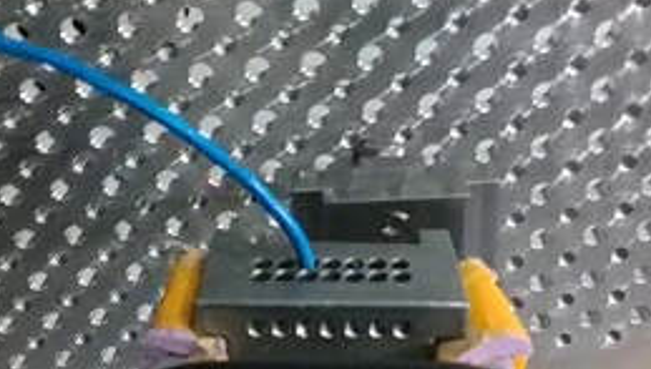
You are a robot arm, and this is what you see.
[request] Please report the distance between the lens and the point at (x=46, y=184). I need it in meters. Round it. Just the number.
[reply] 0.28
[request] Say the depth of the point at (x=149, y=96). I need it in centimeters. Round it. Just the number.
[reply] 26
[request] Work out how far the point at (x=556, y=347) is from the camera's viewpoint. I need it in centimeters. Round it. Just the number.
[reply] 31
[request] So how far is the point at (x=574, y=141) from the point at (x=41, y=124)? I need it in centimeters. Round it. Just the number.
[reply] 19
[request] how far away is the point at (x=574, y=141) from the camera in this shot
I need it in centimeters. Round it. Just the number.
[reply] 27
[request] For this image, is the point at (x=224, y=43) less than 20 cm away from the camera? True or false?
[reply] false
